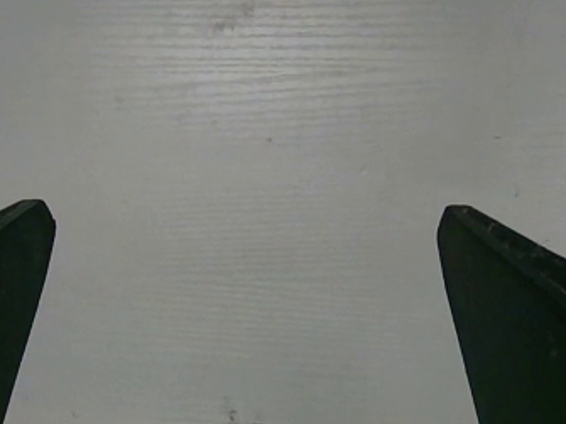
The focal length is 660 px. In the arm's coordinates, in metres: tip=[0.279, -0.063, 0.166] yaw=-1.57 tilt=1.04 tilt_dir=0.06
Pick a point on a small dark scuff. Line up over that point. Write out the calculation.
Small dark scuff: at (245, 423)
Where the gripper would land: (294, 232)
Offset right in the picture: about -0.023 m
Offset up in the picture: about -0.084 m
Picture right, in the arm's axes = (cos(yaw), sin(yaw)) = (cos(-1.57), sin(-1.57)) = (0.001, -1.000)
Picture up, in the arm's axes = (-sin(yaw), cos(yaw)) = (1.000, 0.001)
Move = offset right * picture right + offset up * picture up = -0.023 * (0.001, -1.000) + (-0.084) * (1.000, 0.001) = (-0.084, 0.023) m
New position = tip + move = (0.279, -0.063) + (-0.084, 0.023) = (0.195, -0.040) m
Length of the move = sqrt((-0.084)^2 + 0.023^2) = 0.087 m
Already lined up (within 0.02 m)? 0.087 >= 0.02, so no
